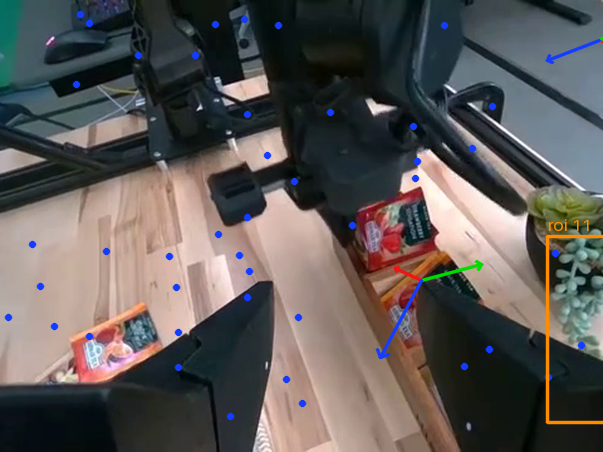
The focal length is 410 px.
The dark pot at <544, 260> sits 30.8 cm from the gripper's fingertips.
